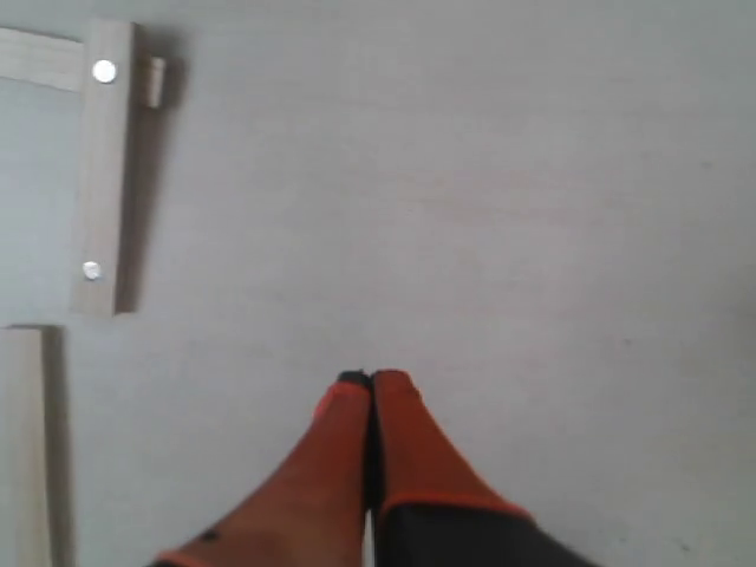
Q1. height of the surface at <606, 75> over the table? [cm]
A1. 0.0 cm

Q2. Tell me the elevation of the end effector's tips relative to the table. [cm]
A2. 10.5 cm

